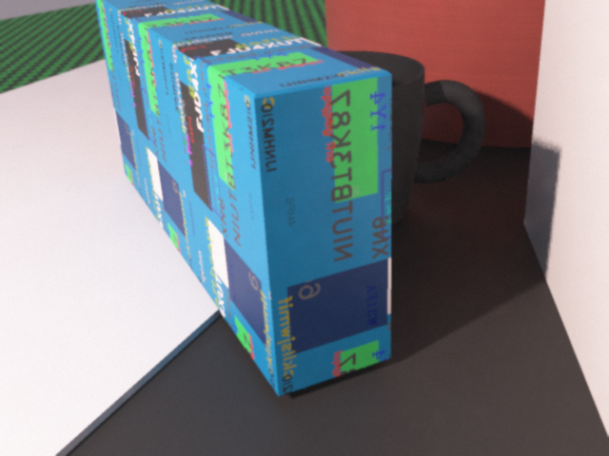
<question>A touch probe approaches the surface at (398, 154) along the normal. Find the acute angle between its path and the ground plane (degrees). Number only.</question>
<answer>5</answer>
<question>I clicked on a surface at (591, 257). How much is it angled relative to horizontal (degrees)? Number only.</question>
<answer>90</answer>
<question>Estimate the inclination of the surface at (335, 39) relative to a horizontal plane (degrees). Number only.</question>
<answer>88</answer>
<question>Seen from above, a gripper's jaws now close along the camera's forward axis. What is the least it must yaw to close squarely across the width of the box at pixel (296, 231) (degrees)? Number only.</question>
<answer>65</answer>
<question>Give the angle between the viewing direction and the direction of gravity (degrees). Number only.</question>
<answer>64</answer>
